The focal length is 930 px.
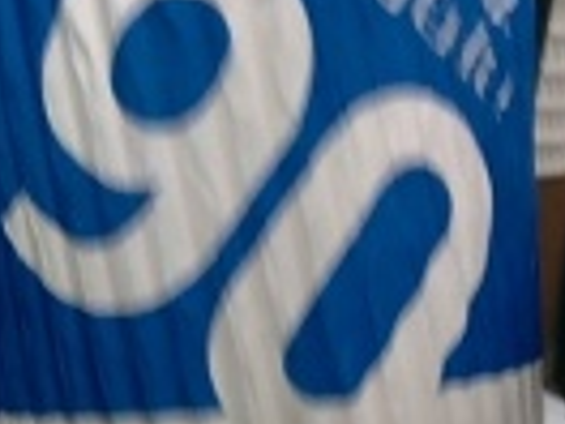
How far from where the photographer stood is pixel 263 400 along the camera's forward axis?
3.00 inches

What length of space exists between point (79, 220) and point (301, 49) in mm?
23

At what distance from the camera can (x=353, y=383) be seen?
78mm

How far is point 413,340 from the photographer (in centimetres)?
8.0

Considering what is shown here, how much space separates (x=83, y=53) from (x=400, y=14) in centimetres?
2.7

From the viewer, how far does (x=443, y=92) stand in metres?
0.083

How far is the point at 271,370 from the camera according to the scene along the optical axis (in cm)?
7.7

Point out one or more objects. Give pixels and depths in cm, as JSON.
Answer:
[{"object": "paper cup", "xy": [237, 190], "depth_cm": 7.7}]

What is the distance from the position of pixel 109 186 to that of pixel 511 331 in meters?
0.039

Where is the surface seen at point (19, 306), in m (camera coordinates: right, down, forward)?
(-0.024, 0.008, 0.081)

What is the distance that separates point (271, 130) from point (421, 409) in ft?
0.087

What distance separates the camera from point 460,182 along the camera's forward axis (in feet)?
0.276

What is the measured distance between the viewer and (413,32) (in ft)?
0.268

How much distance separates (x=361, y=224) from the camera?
0.260ft

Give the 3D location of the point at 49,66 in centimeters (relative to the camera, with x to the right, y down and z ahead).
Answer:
(-2.0, -1.2, 7.8)
